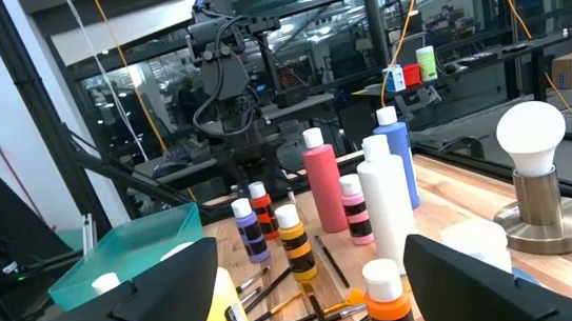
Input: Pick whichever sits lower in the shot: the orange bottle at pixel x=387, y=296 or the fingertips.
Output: The orange bottle at pixel x=387, y=296
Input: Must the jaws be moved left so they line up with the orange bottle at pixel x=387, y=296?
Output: No
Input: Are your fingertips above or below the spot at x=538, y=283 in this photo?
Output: Above
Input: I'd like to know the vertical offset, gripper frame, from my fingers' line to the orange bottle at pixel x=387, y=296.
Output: 10.4 centimetres down
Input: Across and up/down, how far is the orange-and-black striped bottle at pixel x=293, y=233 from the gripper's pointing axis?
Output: 0.2 centimetres to the left; 14.0 centimetres down
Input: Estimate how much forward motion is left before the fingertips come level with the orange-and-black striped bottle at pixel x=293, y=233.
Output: 27.7 centimetres
